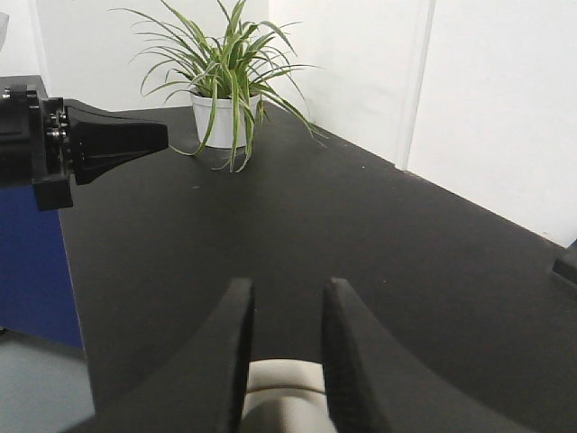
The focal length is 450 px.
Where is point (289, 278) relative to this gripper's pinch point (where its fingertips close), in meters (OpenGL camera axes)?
(0.004, -0.080, -0.519)

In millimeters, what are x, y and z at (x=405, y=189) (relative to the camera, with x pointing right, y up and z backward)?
(252, 25, -949)

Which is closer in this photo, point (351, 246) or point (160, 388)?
point (160, 388)

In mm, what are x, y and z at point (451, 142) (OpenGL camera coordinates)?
(342, 125, -931)

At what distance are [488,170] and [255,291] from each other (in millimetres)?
540

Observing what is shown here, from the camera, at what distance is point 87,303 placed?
22.72 inches

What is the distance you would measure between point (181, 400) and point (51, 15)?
140.2 centimetres

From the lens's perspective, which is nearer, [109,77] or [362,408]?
[362,408]

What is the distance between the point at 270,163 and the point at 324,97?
370 mm

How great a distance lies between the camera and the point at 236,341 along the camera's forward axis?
0.280 feet

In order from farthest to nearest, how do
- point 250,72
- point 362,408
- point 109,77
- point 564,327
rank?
1. point 109,77
2. point 250,72
3. point 564,327
4. point 362,408

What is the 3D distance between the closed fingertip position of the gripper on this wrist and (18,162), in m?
0.26

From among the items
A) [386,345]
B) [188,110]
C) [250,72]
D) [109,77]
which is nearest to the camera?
[386,345]

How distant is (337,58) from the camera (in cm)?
121.9

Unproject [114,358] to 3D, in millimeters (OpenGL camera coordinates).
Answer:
(-192, -174, -497)

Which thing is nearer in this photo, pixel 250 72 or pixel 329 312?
pixel 329 312

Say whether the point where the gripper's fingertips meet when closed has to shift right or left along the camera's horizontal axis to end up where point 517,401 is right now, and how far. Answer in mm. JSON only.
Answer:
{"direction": "right", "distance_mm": 240}

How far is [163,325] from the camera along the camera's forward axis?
547 mm

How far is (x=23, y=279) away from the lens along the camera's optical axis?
1.33 metres

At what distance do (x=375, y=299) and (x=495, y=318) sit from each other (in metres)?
0.15

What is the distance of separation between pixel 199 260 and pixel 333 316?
1.962 ft

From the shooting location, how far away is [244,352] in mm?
81

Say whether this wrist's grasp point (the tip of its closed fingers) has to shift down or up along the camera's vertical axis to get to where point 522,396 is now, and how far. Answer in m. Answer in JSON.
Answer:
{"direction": "down", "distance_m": 0.176}

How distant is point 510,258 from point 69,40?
4.021 ft

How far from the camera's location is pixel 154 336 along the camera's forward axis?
52.7cm

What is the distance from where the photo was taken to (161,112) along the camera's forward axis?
1.41 meters

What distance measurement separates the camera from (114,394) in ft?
1.49
